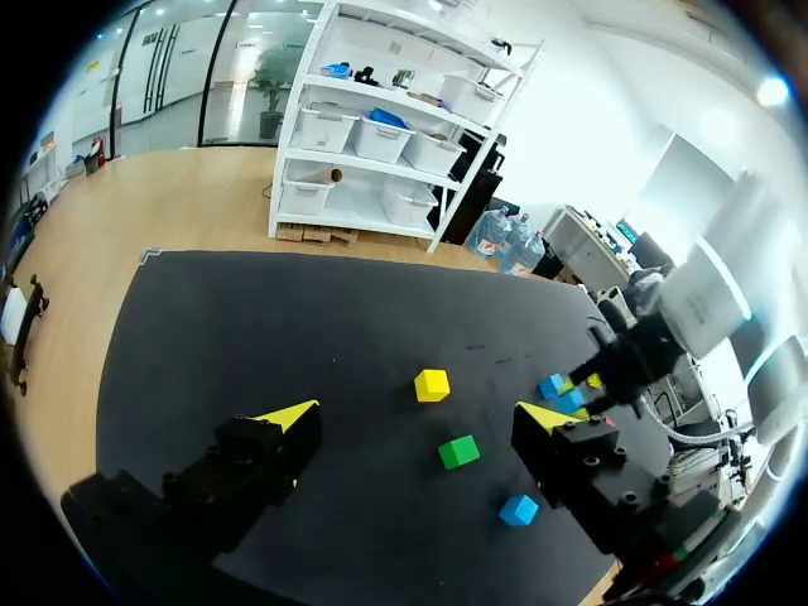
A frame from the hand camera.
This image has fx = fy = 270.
Q1. I'd like to know which is nearer the camera: the end blue cube at (551, 385) or the green cube at (461, 451).
A1. the green cube

Q2. Tell me how wide the yellow cube at (433, 381) is.
A2. approximately 0.039m

Q3. What's the camera's distance to the yellow cube at (433, 381)?
A3. approximately 0.302m

